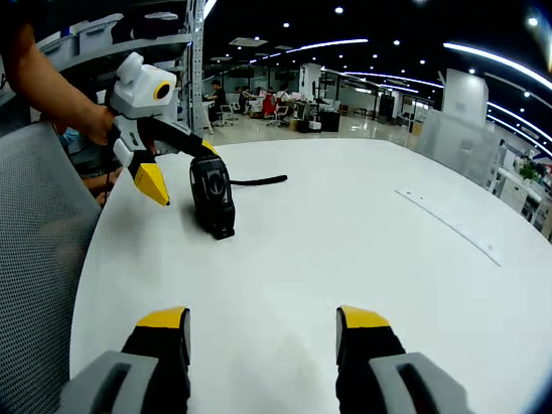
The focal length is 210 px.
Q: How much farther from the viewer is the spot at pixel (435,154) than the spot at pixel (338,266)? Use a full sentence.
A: The depth gap between the spot at pixel (338,266) and the farther spot at pixel (435,154) is 59.4 cm.
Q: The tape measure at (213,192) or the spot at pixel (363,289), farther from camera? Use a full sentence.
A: Comparing the spot at pixel (363,289) and the tape measure at (213,192), the more distant object is the tape measure at (213,192).
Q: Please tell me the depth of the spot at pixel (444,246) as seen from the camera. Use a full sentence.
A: The z-distance from the camera to the spot at pixel (444,246) is 26.2 cm.
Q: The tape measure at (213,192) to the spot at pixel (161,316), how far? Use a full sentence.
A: The distance from the tape measure at (213,192) to the spot at pixel (161,316) is 18.2 cm.
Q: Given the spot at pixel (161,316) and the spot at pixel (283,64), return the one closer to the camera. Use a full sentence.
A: In the comparison between the spot at pixel (161,316) and the spot at pixel (283,64), the closer to the camera is the spot at pixel (161,316).
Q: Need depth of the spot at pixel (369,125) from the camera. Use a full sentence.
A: The camera sees the spot at pixel (369,125) at a depth of 498.8 cm.
